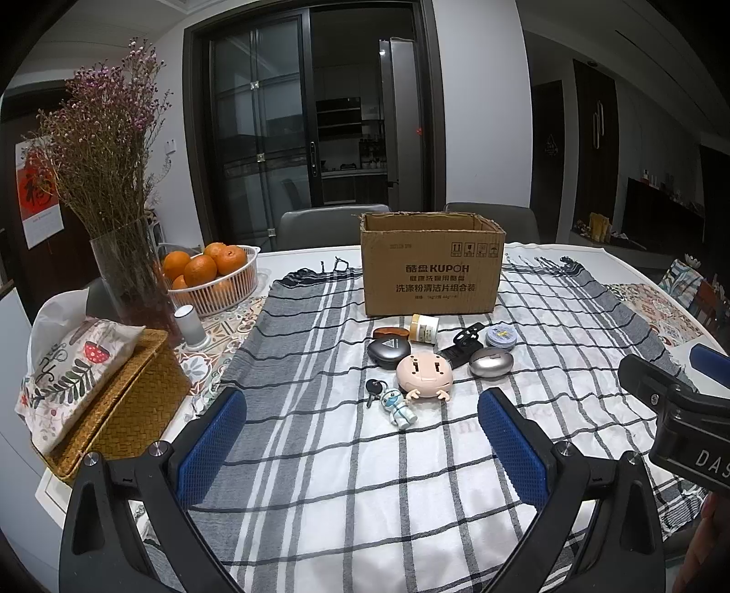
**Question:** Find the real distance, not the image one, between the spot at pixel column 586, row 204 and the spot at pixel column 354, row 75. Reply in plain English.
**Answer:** Looks like 308.2 cm.

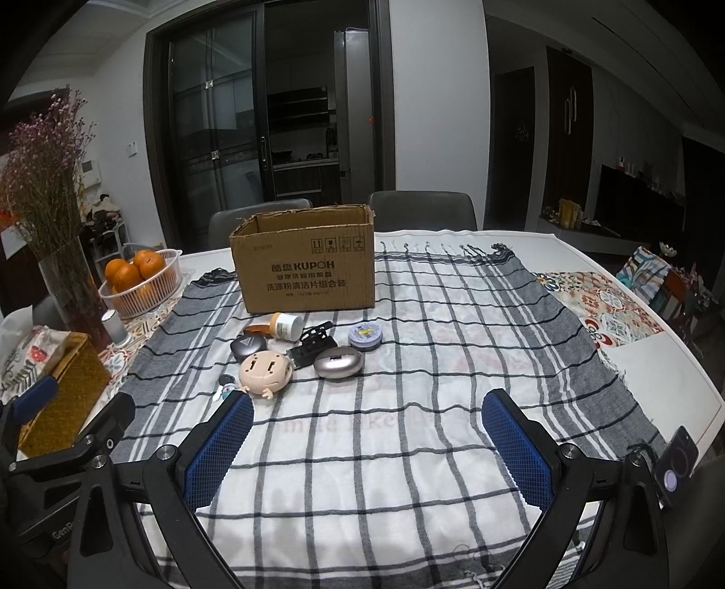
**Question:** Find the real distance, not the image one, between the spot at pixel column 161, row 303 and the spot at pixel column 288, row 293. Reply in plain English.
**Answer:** Looks like 37.1 cm.

